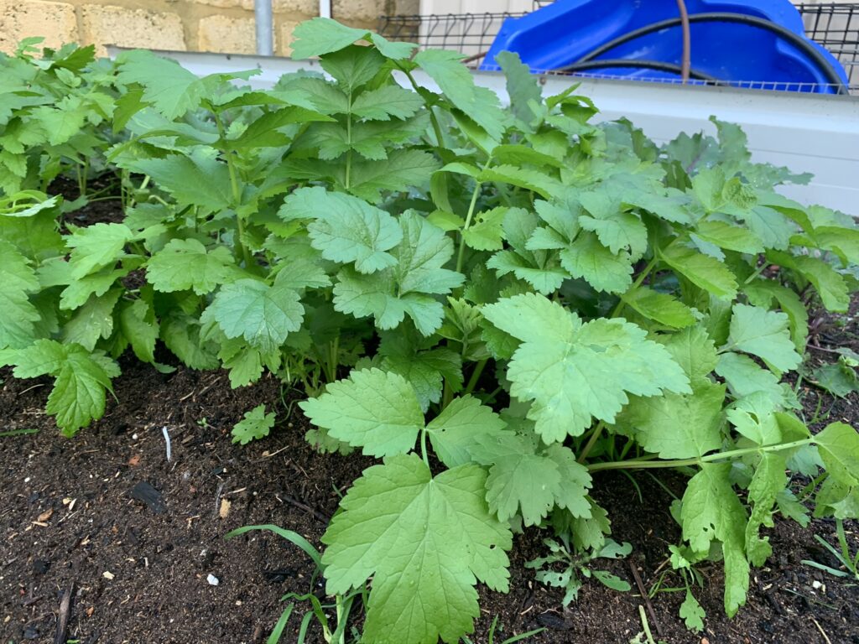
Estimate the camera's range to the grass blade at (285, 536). 52.6 centimetres.
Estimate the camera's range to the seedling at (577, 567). 54.3 centimetres.
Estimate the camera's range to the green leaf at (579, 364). 45.8 centimetres.
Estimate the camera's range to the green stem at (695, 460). 51.2 centimetres.
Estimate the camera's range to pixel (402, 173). 61.8 centimetres.
